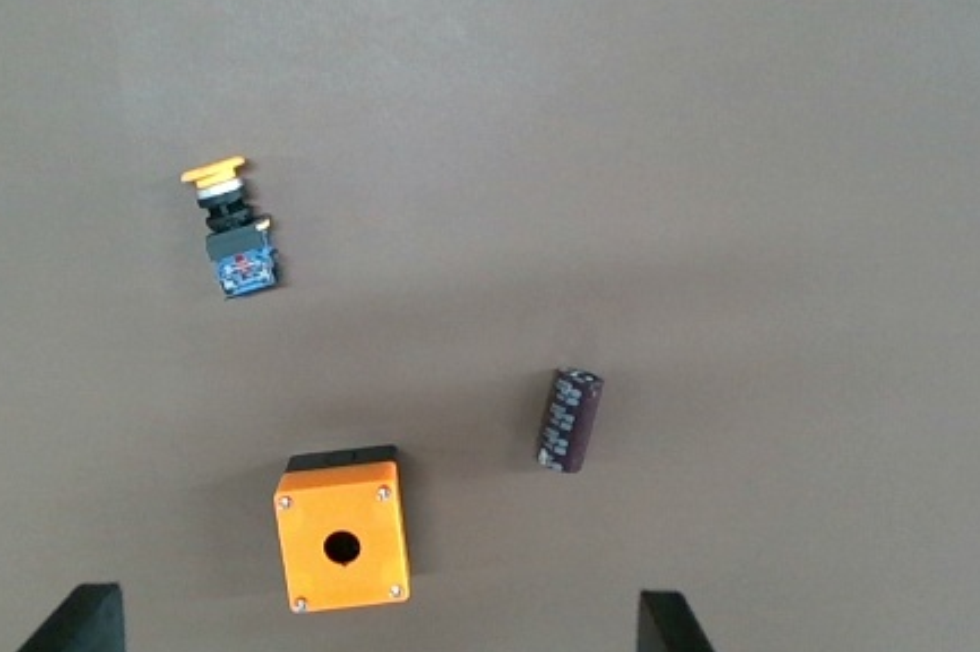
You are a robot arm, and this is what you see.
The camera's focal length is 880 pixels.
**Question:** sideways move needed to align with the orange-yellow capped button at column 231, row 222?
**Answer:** left 0.114 m

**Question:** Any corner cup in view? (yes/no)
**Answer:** no

